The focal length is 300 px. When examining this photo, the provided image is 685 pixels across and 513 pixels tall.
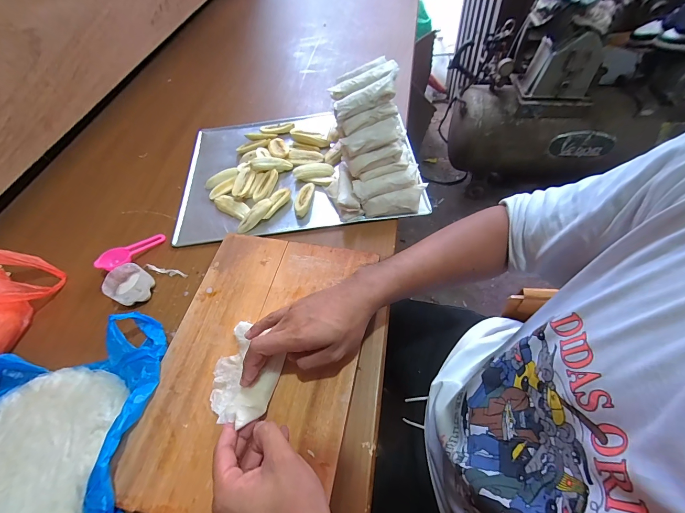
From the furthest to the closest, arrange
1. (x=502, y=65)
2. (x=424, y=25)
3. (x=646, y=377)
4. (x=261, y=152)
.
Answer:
(x=424, y=25), (x=502, y=65), (x=261, y=152), (x=646, y=377)

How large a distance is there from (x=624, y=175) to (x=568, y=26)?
1103 millimetres

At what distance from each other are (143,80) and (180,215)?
63.1 centimetres

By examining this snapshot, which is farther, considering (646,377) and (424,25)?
(424,25)

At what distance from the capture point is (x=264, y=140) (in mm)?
636

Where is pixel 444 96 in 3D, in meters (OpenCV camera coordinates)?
(0.682, -1.076, 2.024)

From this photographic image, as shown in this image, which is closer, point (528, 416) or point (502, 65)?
point (528, 416)

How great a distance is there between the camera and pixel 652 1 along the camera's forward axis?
0.92 m

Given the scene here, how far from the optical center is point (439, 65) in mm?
1868

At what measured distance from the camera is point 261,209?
1.721 feet

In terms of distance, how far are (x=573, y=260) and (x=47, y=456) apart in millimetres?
641

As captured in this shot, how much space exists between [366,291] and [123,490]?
0.34m

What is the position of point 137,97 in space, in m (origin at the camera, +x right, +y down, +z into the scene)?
(-0.583, -0.454, 0.858)

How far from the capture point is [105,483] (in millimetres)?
314

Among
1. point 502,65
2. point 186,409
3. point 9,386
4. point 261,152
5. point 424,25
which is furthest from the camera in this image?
point 424,25

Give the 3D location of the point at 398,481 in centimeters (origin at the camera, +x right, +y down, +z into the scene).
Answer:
(9.1, 37.2, 49.7)

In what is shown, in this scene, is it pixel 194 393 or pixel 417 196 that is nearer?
pixel 194 393

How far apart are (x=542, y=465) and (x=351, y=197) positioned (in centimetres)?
39.5

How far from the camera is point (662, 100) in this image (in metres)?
1.11

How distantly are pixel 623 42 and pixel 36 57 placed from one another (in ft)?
5.89

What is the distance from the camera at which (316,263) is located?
18.02 inches

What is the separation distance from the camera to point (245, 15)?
1.28 metres

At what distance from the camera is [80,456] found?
1.147 ft
